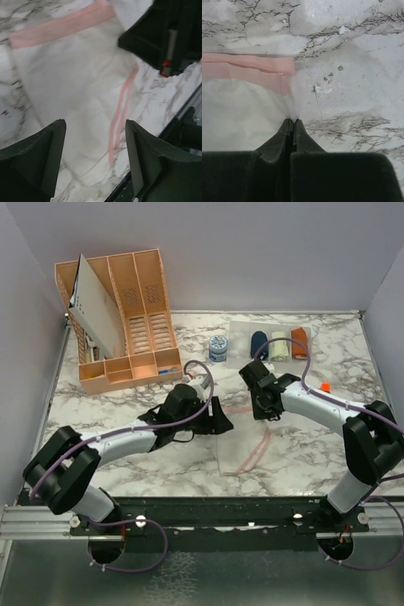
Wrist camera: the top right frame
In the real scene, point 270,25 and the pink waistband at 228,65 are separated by 55 millimeters, point to point.
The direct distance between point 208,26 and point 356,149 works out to 220 millimeters.
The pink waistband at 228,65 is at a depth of 157 millimeters.
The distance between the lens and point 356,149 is 224 millimeters.
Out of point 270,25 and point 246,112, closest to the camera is point 270,25.
